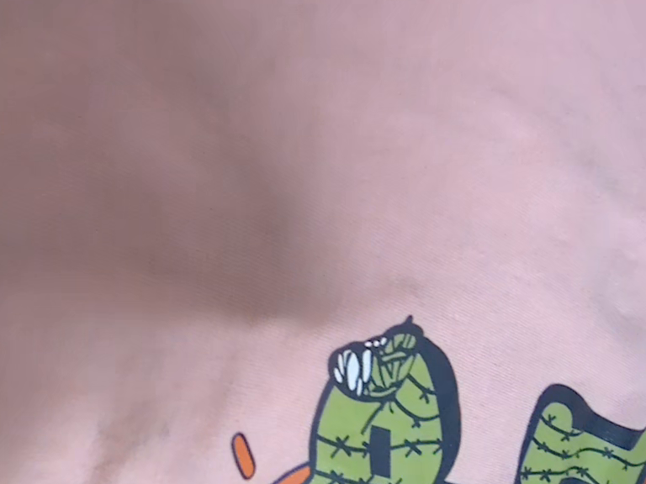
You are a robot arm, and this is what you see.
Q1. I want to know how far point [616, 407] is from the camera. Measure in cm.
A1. 21.1 cm.

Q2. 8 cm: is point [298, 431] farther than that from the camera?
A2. Yes.

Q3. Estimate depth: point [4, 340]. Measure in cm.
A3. 8.4 cm.

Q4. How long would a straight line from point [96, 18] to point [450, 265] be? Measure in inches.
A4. 3.8 in.

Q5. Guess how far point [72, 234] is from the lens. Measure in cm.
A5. 8.8 cm.

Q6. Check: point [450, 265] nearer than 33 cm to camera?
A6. Yes.

